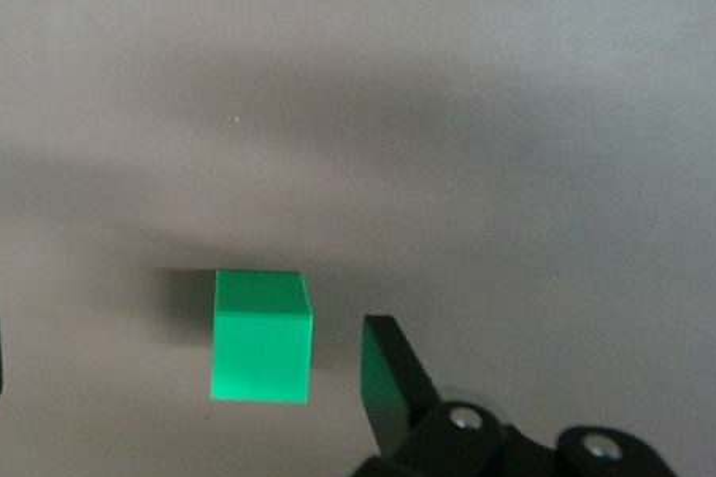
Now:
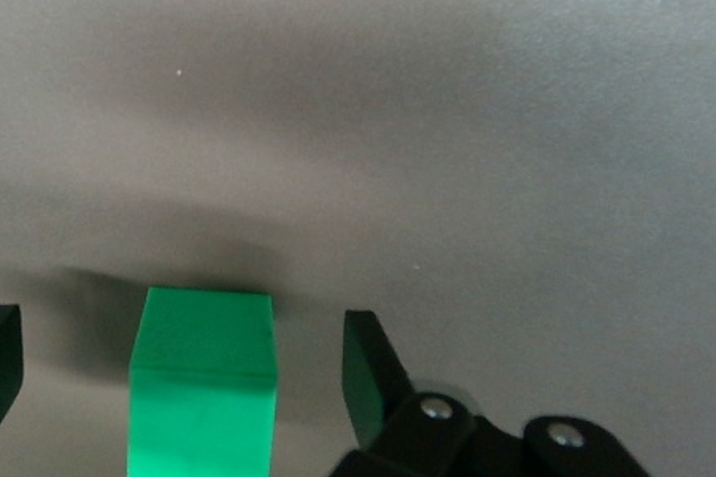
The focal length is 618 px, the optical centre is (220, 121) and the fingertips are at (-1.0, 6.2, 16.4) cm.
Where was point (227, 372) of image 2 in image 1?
[277, 317]
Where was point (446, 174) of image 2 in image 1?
[421, 182]
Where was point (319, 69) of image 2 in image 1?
[325, 101]
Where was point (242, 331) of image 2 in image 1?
[284, 293]
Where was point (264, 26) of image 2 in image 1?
[282, 68]
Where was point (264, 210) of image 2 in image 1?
[294, 209]
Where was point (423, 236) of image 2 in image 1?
[408, 227]
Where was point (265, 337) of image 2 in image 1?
[301, 297]
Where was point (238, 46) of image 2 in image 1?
[265, 84]
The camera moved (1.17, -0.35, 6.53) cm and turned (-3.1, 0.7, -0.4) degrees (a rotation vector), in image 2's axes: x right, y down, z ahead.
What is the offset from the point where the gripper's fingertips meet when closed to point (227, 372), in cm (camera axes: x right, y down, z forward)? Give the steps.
Match in image 1: (277, 317)
Lens distortion: small
Without the rotation = (277, 317) rotated by (3.1, -0.7, 0.4) degrees = (267, 281)
Disparity in y = 281 - 372 = -91 px
Pixels from centre = 281 - 121 = 160 px
Depth = (focal length * move down - pixels from centre * move ahead) / disparity = (618 * (-0.35) - 160 * 6.53) / (-91) = (-216.3 - 1044.8) / (-91) = -1261.1 / (-91) = 13.9 cm
Right of the camera = (x - centre x) * depth / focal length = (227 - 220) * 13.9 / 618 = 0.2 cm
Down from the camera = (y - centre y) * depth / focal length = (372 - 121) * 13.9 / 618 = 5.6 cm
From the fingertips = (right, down, depth) - fingertips = (0.2, 5.6, 13.9) - (-1.0, 6.2, 16.4) = (1.2, -0.6, -2.5) cm
Would closing now pinch that exact spot? maybe
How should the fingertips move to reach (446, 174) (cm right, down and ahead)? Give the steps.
Match in image 1: (421, 182)
Lens distortion: small
Without the rotation = (421, 182) rotated by (3.1, -0.7, 0.4) degrees = (412, 150)
Disparity in x = 412 - 446 = -34 px
Pixels from centre = 412 - 220 = 192 px
Depth = (focal length * move right - pixels from centre * move ahead) / disparity = (618 * 1.17 - 192 * 6.53) / (-34) = (723.06 - 1253.76) / (-34) = -530.7 / (-34) = 15.6 cm
Right of the camera = (x - centre x) * depth / focal length = (446 - 220) * 15.6 / 618 = 5.7 cm
Down from the camera = (y - centre y) * depth / focal length = (174 - 121) * 15.6 / 618 = 1.3 cm
From the fingertips = (right, down, depth) - fingertips = (5.7, 1.3, 15.6) - (-1.0, 6.2, 16.4) = (6.7, -4.9, -0.8) cm
Would closing now pinch that exact spot? no
